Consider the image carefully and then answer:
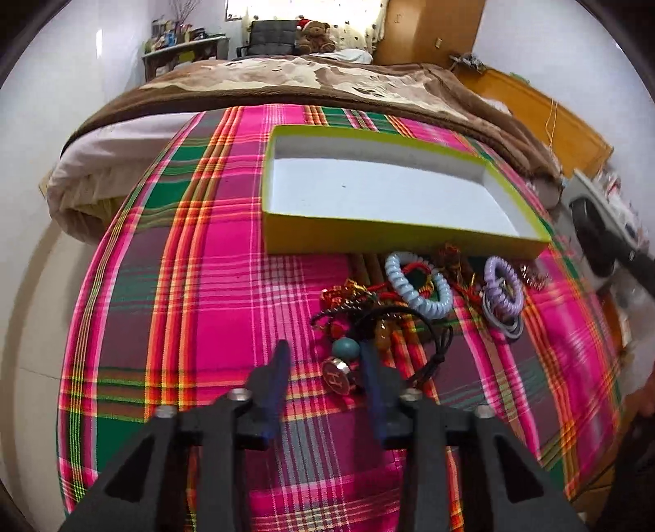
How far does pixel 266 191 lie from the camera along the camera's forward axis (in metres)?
0.157

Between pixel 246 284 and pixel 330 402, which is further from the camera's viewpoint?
pixel 246 284

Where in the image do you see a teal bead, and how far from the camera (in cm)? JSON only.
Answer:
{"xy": [346, 349], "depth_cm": 11.6}

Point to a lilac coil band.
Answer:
(502, 287)

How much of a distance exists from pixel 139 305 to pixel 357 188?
0.197 metres

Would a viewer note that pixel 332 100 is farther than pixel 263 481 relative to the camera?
Yes

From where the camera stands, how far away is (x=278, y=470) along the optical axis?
9.2 centimetres

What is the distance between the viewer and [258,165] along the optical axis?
0.736 feet

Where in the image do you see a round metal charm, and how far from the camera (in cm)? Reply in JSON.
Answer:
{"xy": [338, 375], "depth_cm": 11.3}

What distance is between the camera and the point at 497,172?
24.8 cm

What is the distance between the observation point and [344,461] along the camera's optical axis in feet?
0.321

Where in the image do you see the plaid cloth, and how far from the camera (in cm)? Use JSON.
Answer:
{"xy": [184, 287], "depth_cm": 13.9}

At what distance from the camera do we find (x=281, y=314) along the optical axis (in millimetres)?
140

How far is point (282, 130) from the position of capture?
221mm

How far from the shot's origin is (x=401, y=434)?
6.5 cm

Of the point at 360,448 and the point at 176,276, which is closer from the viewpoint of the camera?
the point at 360,448

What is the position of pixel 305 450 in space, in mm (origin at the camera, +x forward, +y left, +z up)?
(100, 9, -79)

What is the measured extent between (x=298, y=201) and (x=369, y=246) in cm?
7.1

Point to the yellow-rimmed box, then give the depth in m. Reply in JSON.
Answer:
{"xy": [401, 235], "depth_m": 0.156}

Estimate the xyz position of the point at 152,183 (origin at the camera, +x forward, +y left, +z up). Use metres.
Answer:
(0.190, 0.167, 0.097)

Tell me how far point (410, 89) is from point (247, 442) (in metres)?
1.487

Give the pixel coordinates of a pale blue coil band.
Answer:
(422, 287)

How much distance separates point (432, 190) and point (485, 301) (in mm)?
140
